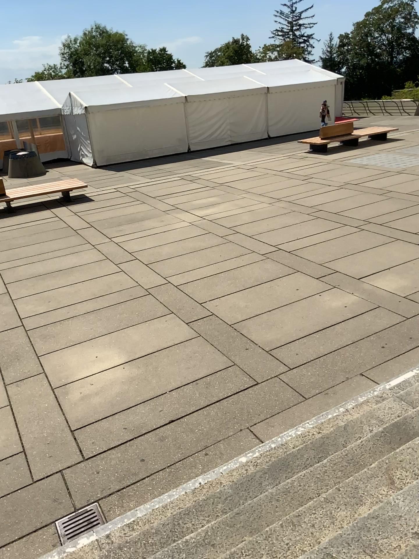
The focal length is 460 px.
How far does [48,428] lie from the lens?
4059mm

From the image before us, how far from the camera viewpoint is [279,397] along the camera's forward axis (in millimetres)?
4293

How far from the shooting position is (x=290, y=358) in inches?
191

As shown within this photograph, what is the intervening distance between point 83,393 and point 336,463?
101 inches

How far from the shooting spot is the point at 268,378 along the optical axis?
15.0 feet

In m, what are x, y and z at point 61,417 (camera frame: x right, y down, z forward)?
(-1.34, 1.30, 4.19)

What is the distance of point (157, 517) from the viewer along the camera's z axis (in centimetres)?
290

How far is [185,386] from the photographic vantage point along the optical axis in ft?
14.8

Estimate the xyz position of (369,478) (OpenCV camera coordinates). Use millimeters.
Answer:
(906, 1158, 2617)

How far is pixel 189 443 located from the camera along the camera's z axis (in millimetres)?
3797

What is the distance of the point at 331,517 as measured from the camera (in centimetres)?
238

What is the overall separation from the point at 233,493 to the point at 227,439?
84cm

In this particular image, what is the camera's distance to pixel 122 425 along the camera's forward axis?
4027mm

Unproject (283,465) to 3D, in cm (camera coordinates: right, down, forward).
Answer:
(52, 132, 319)

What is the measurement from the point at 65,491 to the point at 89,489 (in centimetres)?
18
